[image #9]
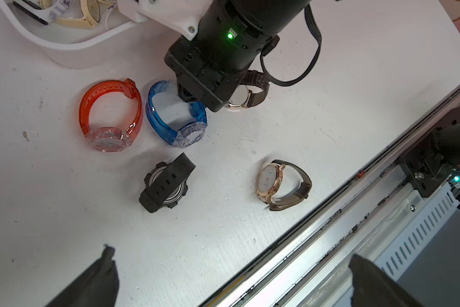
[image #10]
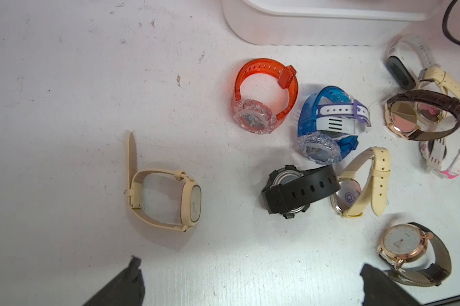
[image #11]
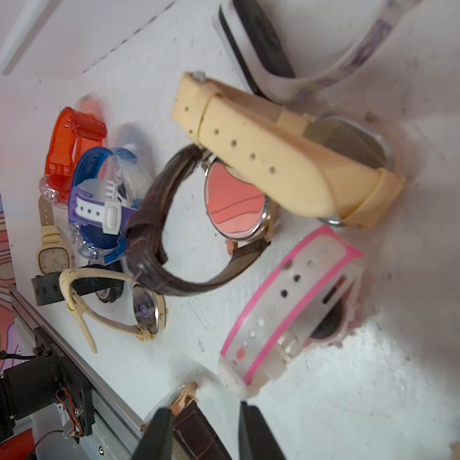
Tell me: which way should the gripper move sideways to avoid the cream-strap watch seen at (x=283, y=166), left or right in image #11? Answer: left
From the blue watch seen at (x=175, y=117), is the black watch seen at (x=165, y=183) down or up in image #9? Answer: down
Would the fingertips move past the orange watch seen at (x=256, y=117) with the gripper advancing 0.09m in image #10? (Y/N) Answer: N
